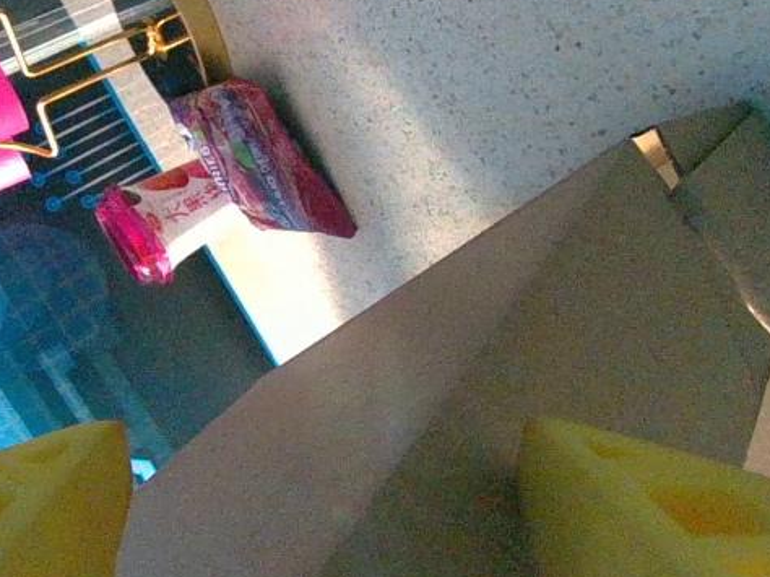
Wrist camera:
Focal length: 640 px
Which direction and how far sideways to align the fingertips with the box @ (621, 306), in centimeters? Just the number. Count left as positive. -6.3
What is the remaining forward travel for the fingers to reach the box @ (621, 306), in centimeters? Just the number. 4.2
